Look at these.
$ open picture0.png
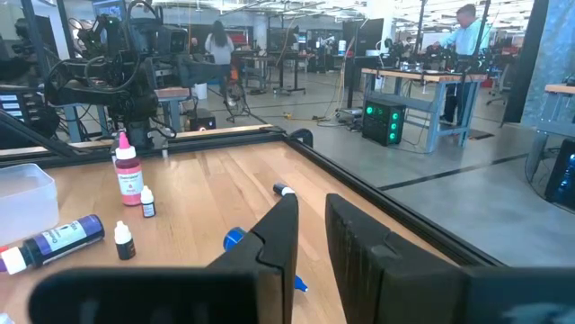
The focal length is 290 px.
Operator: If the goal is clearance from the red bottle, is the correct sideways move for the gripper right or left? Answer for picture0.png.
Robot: Right.
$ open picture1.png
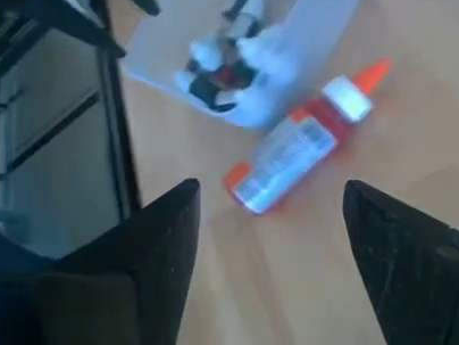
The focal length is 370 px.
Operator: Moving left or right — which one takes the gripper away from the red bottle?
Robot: Left.
